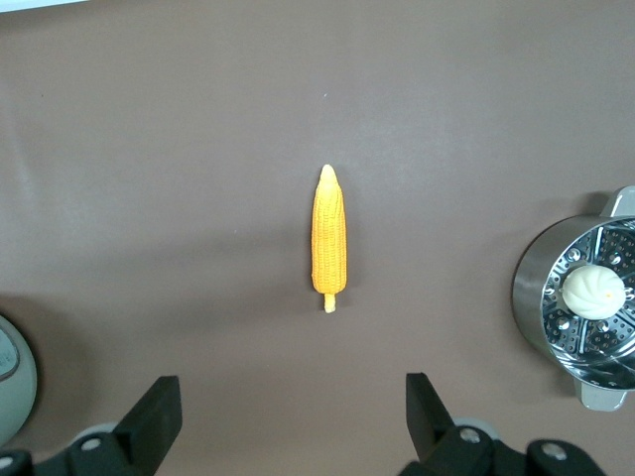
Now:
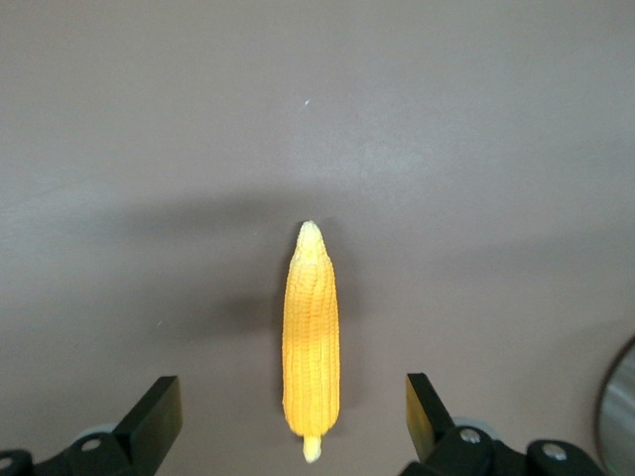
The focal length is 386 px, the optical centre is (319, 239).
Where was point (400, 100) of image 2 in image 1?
[380, 93]
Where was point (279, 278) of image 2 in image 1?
[309, 201]
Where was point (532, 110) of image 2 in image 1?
[460, 97]
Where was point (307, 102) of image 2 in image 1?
[325, 95]
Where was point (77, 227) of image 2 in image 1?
[189, 171]
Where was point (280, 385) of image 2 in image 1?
[309, 270]
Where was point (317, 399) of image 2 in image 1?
[333, 268]
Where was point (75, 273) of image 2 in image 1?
[187, 199]
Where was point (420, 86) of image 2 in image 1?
[392, 85]
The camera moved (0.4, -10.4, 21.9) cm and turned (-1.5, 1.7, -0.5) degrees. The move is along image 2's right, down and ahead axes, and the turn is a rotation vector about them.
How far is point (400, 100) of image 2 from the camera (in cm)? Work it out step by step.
In image 1: (380, 93)
Lens distortion: small
Corrected for the turn = (380, 93) rotated by (1.5, -1.7, 0.5) degrees = (370, 82)
Shift in x = 370 − 400 = -30 px
Pixels from centre = 370 − 319 = 51 px
Depth = (focal length × move right − pixels from centre × move ahead) ÷ shift = (386 × 0.4 − 51 × 21.9) ÷ (-30) = (154.4 − 1116.9) ÷ (-30) = -962.5 ÷ (-30) = 32.1 cm
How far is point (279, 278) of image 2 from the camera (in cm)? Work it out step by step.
In image 1: (309, 201)
Lens distortion: small
Corrected for the turn = (309, 201) rotated by (1.5, -1.7, 0.5) degrees = (298, 191)
Shift in y = 191 − 278 = -87 px
Pixels from centre = 191 − 239 = -48 px
Depth = (focal length × move down − pixels from centre × move ahead) ÷ shift = (386 × (-10.4) − (-48) × 21.9) ÷ (-87) = (-4014.4 − (-1051.2)) ÷ (-87) = -2963.2 ÷ (-87) = 34.1 cm
